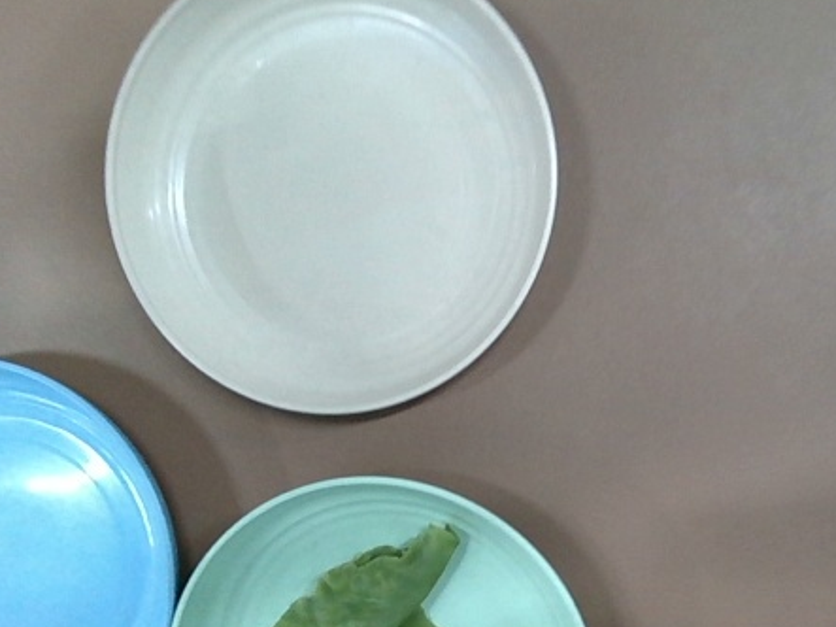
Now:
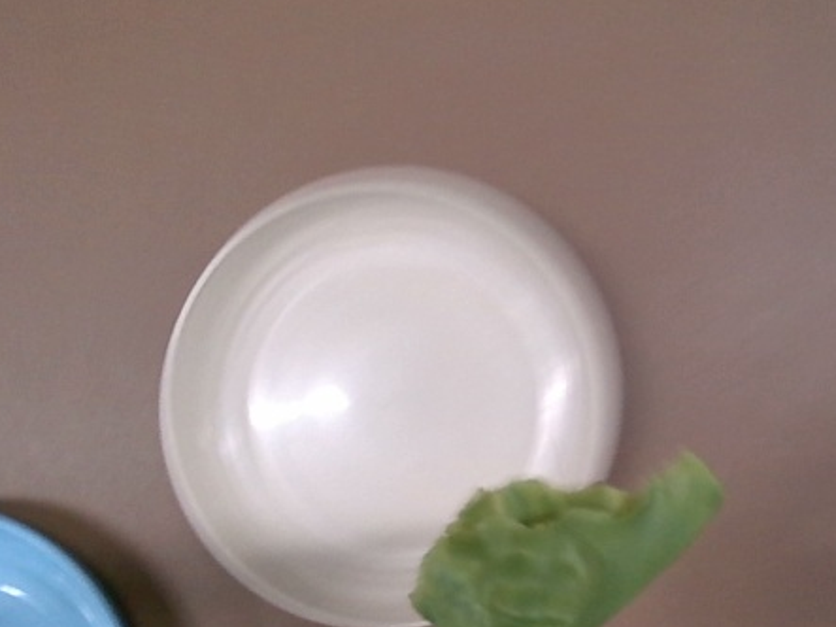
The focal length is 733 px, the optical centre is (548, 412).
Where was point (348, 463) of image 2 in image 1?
[326, 256]
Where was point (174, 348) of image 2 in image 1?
[129, 157]
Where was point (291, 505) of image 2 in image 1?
[277, 308]
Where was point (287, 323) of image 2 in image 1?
[241, 121]
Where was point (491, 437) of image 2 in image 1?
[466, 201]
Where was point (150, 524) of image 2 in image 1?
[146, 356]
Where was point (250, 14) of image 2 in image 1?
out of view
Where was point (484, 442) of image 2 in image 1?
[460, 208]
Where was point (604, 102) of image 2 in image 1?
out of view
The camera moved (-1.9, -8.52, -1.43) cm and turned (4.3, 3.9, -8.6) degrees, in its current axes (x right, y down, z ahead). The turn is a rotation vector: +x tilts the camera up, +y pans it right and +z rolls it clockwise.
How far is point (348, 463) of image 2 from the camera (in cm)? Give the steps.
Match in image 1: (326, 256)
Lens distortion: small
Without the rotation = (326, 256) rotated by (-4.3, -3.9, 8.6) degrees = (296, 275)
Shift in y = 275 − 463 = -188 px
Pixels from centre = 275 − 412 = -137 px
Depth = (focal length × move down − pixels from centre × move ahead) / shift = (733 × (-8.52) − (-137) × (-1.43)) / (-188) = (-6245.16 − 195.91) / (-188) = -6441.07 / (-188) = 34.3 cm
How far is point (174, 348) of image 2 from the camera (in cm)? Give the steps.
Match in image 1: (129, 157)
Lens distortion: small
Without the rotation = (129, 157) rotated by (-4.3, -3.9, 8.6) degrees = (113, 145)
Shift in y = 145 − 348 = -203 px
Pixels from centre = 145 − 412 = -267 px
Depth = (focal length × move down − pixels from centre × move ahead) / shift = (733 × (-8.52) − (-267) × (-1.43)) / (-203) = (-6245.16 − 381.81) / (-203) = -6626.97 / (-203) = 32.6 cm
